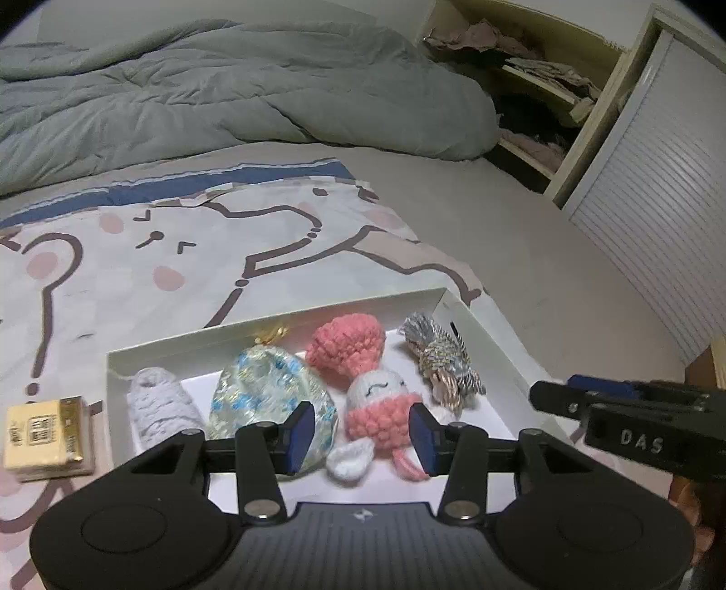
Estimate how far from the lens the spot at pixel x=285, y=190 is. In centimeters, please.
about 44.9 cm
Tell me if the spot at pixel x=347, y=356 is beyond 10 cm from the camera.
yes
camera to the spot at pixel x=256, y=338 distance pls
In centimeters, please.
about 25.0 cm
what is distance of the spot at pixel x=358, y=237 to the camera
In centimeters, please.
about 42.4 cm
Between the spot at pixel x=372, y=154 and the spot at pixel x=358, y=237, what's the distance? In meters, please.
about 0.393 m
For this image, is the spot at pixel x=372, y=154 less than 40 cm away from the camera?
no
